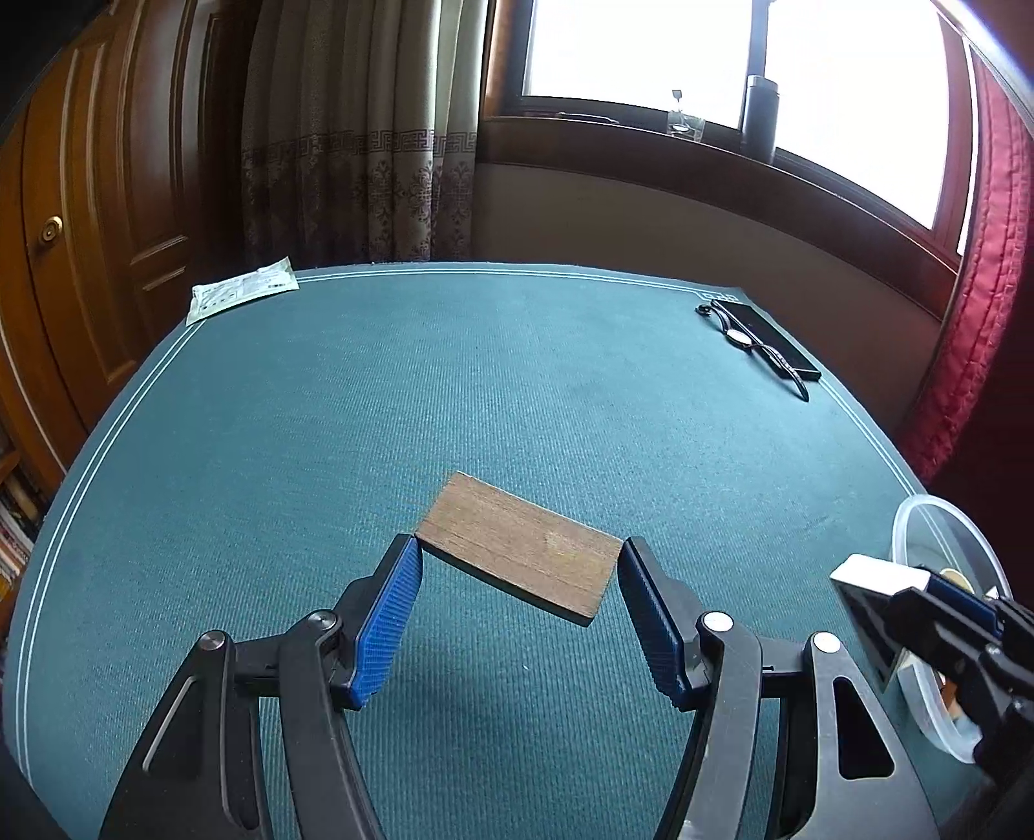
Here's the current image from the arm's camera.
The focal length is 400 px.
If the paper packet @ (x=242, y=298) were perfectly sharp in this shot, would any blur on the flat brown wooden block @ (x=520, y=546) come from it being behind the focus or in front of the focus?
In front of the focus.

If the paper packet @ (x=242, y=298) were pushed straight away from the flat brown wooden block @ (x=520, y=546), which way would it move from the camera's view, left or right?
Left.

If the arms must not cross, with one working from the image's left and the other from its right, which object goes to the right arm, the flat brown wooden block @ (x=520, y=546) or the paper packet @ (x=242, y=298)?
The flat brown wooden block.

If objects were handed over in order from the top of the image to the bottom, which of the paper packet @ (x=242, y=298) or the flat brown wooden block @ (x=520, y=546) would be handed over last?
The flat brown wooden block.

